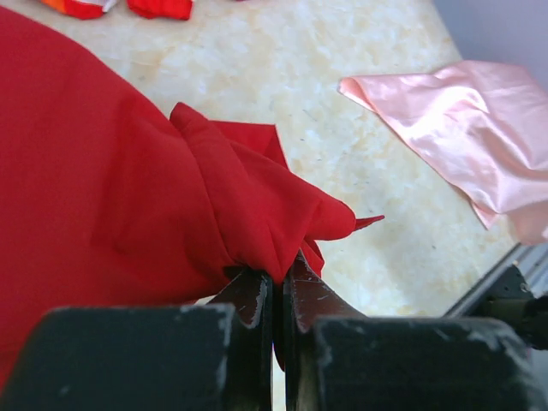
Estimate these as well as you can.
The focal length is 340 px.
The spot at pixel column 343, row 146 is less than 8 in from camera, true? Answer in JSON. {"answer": false}
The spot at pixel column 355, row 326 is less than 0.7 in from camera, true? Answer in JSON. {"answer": false}
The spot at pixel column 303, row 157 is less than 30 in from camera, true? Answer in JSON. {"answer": true}
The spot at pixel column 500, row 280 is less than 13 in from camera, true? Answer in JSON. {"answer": false}
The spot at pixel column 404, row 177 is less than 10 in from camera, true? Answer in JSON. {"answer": false}
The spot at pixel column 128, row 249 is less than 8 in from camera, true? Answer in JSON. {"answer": true}
